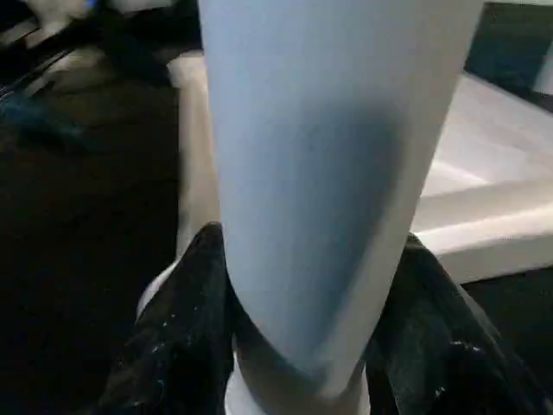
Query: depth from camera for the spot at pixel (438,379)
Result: 64 mm
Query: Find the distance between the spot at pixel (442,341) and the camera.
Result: 64 mm
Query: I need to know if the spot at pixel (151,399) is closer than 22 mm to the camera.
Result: No
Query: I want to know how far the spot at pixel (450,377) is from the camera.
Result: 62 mm
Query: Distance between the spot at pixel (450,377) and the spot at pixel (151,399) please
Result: 52 mm
